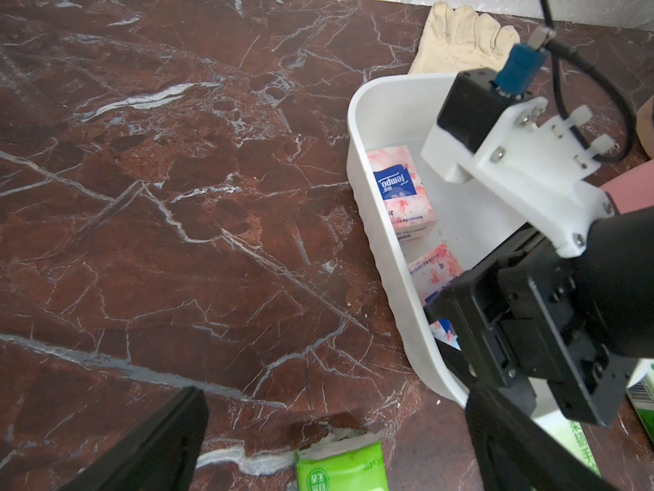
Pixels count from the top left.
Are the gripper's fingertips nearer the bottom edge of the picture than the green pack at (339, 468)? no
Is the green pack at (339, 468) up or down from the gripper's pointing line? down
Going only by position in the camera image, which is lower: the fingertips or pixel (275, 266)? the fingertips
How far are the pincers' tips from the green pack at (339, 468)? 8.8 centimetres
